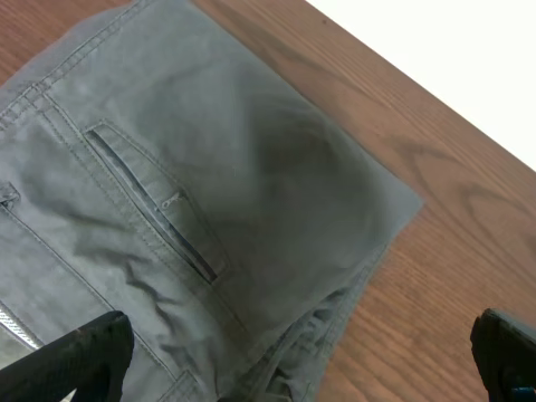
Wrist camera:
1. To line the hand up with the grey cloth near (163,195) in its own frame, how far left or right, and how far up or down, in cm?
9.7 centimetres left, 3.4 centimetres down
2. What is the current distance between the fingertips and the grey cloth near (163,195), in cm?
18.6 centimetres
